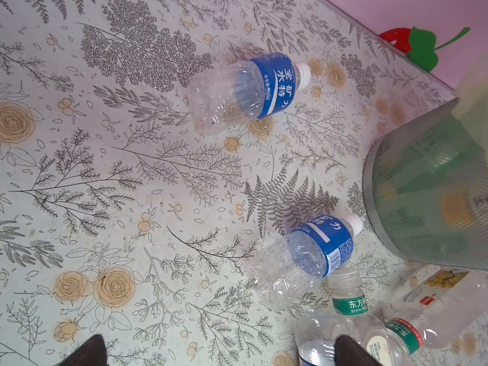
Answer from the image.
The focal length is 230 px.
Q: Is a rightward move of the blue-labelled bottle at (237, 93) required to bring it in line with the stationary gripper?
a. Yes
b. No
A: b.
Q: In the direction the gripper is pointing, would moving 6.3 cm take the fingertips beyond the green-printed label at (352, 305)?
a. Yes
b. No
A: b.
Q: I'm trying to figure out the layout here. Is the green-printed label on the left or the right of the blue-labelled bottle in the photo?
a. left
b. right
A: b.
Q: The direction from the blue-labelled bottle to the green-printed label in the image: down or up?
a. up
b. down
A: b.
